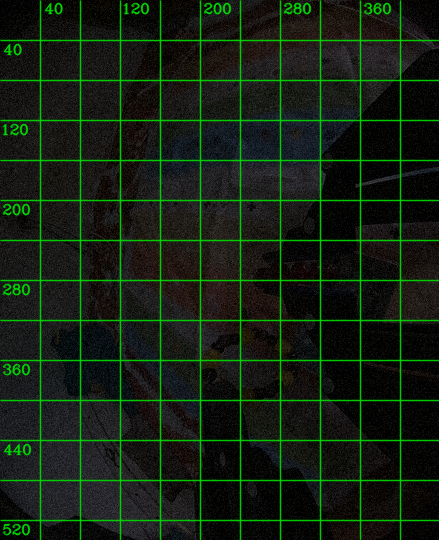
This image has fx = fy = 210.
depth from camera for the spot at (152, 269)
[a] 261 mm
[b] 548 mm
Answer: [b] 548 mm
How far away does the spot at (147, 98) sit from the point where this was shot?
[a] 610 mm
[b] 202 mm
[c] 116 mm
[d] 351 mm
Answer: [a] 610 mm
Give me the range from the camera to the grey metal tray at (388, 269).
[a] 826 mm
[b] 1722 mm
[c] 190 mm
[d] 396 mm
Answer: [c] 190 mm
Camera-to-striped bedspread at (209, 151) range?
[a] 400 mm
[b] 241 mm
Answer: [a] 400 mm
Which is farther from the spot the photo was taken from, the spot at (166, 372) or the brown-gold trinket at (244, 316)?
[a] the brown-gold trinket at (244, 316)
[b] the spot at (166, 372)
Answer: [b] the spot at (166, 372)
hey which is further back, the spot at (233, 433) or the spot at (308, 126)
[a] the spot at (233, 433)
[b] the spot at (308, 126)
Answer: [b] the spot at (308, 126)
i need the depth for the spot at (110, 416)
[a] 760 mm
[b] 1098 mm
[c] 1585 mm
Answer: [a] 760 mm
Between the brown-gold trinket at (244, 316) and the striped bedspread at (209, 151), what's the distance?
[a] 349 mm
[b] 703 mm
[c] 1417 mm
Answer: [a] 349 mm
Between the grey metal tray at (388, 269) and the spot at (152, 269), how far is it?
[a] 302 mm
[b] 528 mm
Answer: [b] 528 mm
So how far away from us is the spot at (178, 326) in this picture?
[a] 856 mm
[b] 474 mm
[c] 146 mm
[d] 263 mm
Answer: [b] 474 mm
